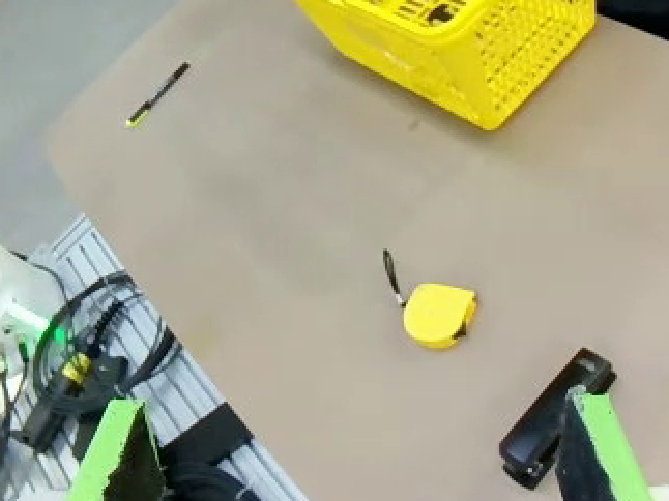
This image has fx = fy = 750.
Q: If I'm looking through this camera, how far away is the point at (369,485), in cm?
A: 64.0 cm
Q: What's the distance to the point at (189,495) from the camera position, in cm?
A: 85.9 cm
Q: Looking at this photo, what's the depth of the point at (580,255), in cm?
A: 66.5 cm
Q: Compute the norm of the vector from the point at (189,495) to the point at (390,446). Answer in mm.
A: 327 mm
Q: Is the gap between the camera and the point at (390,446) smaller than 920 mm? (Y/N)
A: Y
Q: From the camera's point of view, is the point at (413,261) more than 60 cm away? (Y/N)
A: Y
